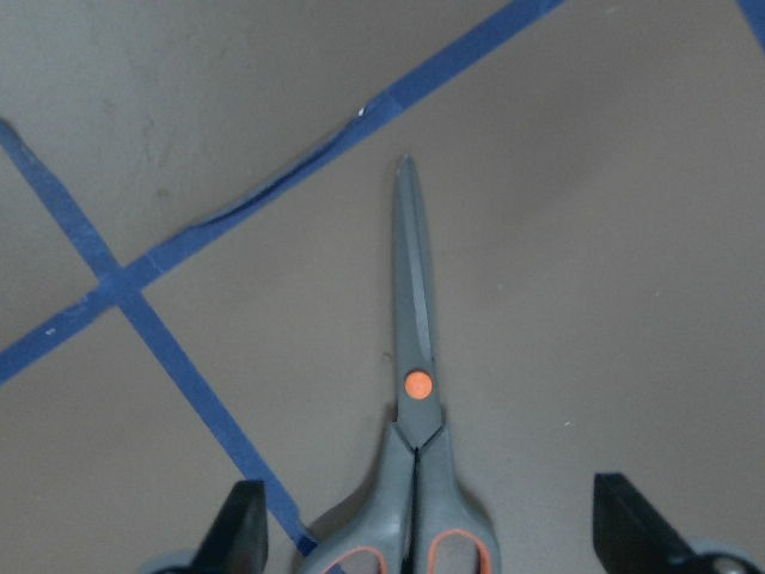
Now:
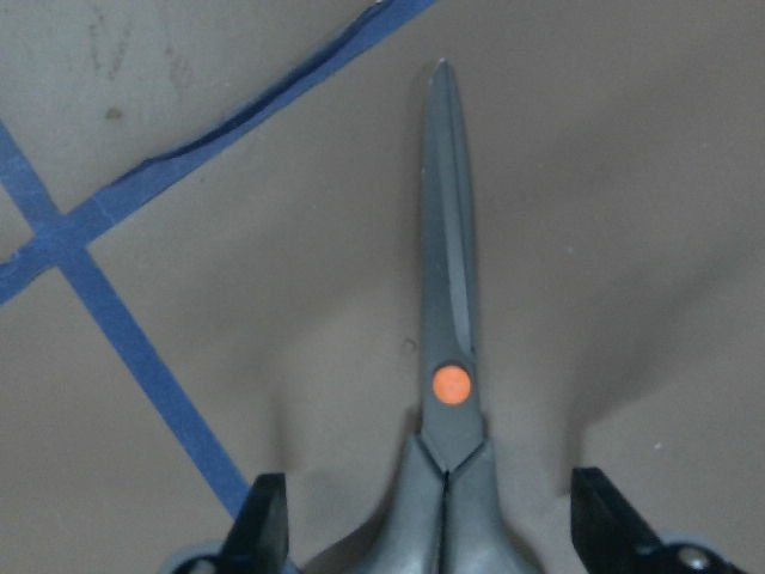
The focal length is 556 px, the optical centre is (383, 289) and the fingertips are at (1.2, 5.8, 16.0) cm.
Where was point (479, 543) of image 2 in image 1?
[441, 498]
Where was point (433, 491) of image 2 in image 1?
[406, 462]
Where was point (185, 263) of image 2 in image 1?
[217, 302]
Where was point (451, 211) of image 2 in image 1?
[415, 261]
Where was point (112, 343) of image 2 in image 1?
[161, 363]
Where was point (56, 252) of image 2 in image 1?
[117, 295]
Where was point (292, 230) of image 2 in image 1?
[296, 276]
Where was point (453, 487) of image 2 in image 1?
[421, 458]
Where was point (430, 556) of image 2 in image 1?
[406, 510]
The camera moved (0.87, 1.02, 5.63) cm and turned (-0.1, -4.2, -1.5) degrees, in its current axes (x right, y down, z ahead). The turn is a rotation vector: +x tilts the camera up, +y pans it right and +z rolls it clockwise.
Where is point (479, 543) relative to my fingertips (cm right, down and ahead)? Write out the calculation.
Match in image 1: (441, 498)
Lens distortion: small
Corrected for the turn = (441, 498) rotated by (0.1, 4.2, 1.5) degrees = (477, 501)
Shift in y = 501 - 543 = -42 px
Pixels from centre = 501 - 289 = 212 px
Depth = (focal length * move down - pixels from centre * move ahead) / shift = (556 * 1.02 - 212 * 5.63) / (-42) = (567.12 - 1193.56) / (-42) = -626.44 / (-42) = 14.9 cm
Right of the camera = (x - centre x) * depth / focal length = (479 - 383) * 14.9 / 556 = 2.6 cm
Down from the camera = (y - centre y) * depth / focal length = (543 - 289) * 14.9 / 556 = 6.8 cm
Offset = (right, down, depth) - fingertips = (2.6, 6.8, 14.9) - (1.2, 5.8, 16.0) = (1.4, 1.0, -1.1) cm
Between the fingers? yes
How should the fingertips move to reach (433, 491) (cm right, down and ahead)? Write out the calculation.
Match in image 1: (406, 462)
Lens distortion: small
Corrected for the turn = (406, 462) rotated by (0.1, 4.2, 1.5) degrees = (442, 463)
Shift in y = 463 - 491 = -28 px
Pixels from centre = 463 - 289 = 174 px
Depth = (focal length * move down - pixels from centre * move ahead) / shift = (556 * 1.02 - 174 * 5.63) / (-28) = (567.12 - 979.62) / (-28) = -412.5 / (-28) = 14.7 cm
Right of the camera = (x - centre x) * depth / focal length = (433 - 383) * 14.7 / 556 = 1.3 cm
Down from the camera = (y - centre y) * depth / focal length = (491 - 289) * 14.7 / 556 = 5.3 cm
Offset = (right, down, depth) - fingertips = (1.3, 5.3, 14.7) - (1.2, 5.8, 16.0) = (0.1, -0.5, -1.3) cm
Between the fingers? yes
